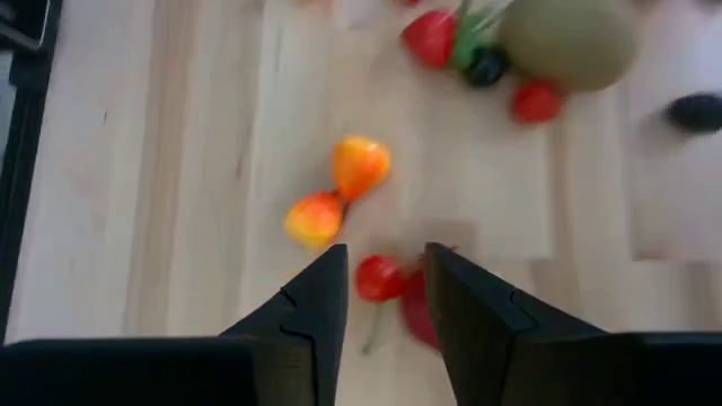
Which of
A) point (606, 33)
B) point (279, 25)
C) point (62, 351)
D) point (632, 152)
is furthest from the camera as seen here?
point (279, 25)

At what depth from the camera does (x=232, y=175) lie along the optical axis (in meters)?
0.223

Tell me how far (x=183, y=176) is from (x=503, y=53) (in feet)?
0.661

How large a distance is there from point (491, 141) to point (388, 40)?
0.296 ft

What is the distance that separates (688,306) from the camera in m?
0.198

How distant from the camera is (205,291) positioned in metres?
0.213

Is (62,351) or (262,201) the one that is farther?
(262,201)

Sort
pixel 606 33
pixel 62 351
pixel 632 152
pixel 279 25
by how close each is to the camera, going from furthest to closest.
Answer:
pixel 279 25 → pixel 632 152 → pixel 606 33 → pixel 62 351

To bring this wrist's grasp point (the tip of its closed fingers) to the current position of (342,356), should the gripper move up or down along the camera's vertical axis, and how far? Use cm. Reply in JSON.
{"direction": "down", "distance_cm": 6.7}

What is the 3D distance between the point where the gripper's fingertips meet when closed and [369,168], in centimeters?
9.4

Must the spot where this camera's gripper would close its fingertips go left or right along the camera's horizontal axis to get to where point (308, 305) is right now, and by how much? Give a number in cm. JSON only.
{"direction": "left", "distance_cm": 2.0}

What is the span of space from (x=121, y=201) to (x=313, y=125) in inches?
4.98

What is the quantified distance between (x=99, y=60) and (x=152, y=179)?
92 mm

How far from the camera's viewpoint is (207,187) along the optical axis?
0.223 m

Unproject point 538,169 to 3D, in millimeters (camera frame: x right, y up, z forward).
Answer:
(105, 19, 214)

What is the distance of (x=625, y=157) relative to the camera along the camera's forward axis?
8.35 inches

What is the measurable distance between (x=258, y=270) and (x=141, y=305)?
72 mm

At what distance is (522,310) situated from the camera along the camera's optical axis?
6.5 centimetres

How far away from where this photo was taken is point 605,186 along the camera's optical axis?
0.689 feet

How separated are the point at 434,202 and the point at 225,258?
0.127 metres

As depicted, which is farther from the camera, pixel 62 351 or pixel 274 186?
pixel 274 186

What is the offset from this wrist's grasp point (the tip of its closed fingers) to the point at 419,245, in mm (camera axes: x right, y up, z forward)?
(24, -6, 102)

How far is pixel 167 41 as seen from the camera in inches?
9.44

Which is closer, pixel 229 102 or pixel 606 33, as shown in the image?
pixel 606 33

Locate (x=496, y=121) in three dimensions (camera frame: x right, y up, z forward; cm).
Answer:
(8.2, 4.8, 21.9)

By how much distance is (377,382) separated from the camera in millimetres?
201

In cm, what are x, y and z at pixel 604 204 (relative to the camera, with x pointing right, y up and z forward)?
(14.0, -0.1, 20.9)
